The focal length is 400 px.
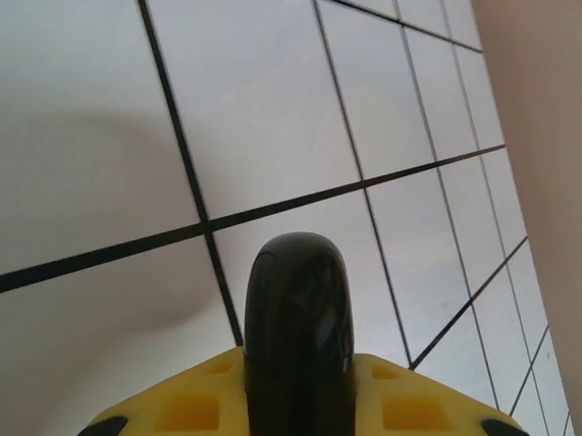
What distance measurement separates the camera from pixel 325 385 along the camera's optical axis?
0.227 ft

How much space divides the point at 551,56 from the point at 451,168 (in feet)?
0.86

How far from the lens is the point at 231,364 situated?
0.08m

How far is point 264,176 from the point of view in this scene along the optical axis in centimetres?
15.7

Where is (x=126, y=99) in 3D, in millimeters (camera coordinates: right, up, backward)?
(-49, 35, -121)

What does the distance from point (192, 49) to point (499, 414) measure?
0.14 metres

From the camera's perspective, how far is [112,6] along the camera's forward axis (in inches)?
4.83

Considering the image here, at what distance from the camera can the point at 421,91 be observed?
28.2 cm

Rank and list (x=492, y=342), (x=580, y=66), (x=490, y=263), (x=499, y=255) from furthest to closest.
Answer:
1. (x=580, y=66)
2. (x=499, y=255)
3. (x=490, y=263)
4. (x=492, y=342)

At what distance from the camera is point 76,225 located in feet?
0.34

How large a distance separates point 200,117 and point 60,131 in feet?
0.15

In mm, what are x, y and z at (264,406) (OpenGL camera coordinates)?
(-5, -34, -71)

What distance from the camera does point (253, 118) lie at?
0.16 m

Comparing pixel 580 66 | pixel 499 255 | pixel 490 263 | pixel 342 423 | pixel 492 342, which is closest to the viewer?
pixel 342 423

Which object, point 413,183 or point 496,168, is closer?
point 413,183

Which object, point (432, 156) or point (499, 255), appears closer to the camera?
point (432, 156)

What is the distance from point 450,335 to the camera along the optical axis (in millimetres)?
249

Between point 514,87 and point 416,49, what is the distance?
0.813 feet

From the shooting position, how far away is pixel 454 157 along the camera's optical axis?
1.002 ft

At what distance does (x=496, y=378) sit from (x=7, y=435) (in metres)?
0.31

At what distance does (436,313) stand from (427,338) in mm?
21

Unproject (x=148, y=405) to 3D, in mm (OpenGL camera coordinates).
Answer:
(-25, -33, -70)

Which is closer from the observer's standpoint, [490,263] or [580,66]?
[490,263]
